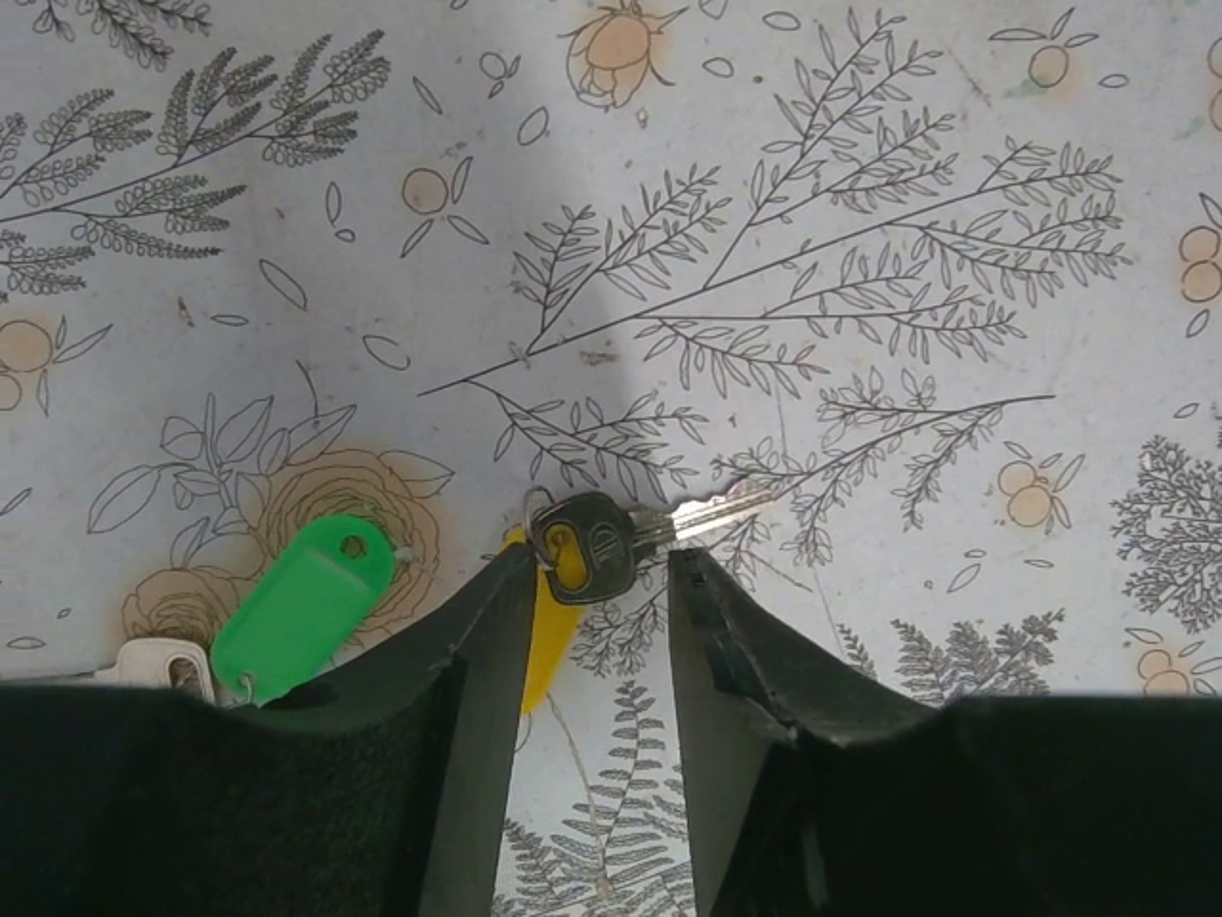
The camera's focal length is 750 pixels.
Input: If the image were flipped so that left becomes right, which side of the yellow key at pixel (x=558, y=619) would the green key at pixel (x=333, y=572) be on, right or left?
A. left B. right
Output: B.
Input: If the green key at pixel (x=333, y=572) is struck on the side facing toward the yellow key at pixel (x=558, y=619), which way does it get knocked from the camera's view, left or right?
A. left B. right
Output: A.
